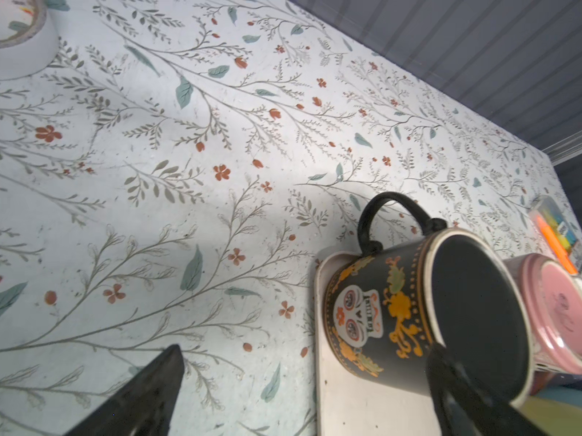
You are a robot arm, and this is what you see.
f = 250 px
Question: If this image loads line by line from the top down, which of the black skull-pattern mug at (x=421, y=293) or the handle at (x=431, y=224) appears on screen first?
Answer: the handle

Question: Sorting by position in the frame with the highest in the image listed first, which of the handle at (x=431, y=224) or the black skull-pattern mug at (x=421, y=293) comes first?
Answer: the handle

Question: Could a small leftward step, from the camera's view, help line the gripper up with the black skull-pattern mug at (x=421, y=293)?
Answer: no

